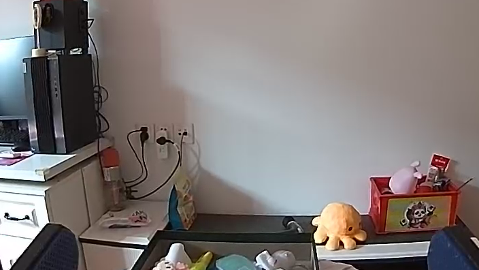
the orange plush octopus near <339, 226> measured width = 16.1cm
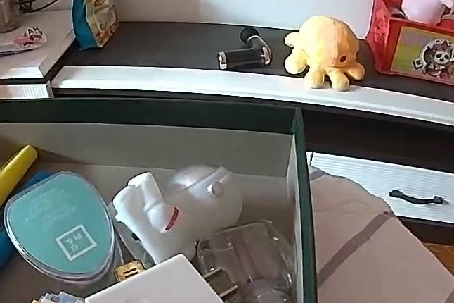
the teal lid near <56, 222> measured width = 4.8cm
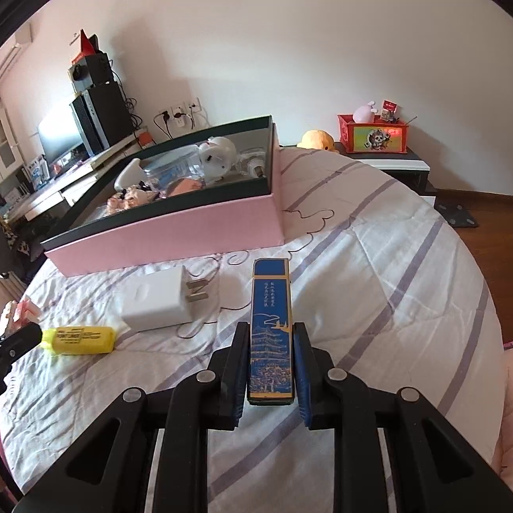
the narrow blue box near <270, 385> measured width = 1.8cm
